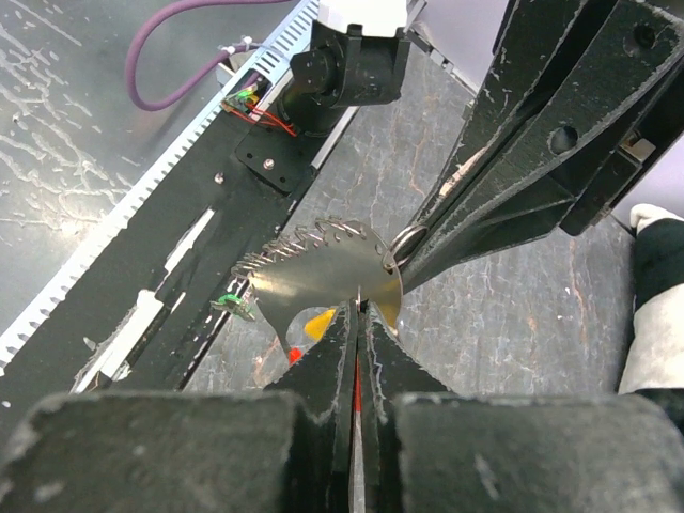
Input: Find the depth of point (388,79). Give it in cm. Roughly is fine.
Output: Maybe 41 centimeters.
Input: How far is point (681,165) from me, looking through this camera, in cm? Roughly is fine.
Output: That's 69 centimeters.
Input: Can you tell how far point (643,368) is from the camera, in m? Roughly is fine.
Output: The depth is 0.58 meters.
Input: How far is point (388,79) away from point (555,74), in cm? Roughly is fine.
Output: That's roughly 29 centimeters.
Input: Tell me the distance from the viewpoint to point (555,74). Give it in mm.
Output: Point (555,74) sits about 140 millimeters away.
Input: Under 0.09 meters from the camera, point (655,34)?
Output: no
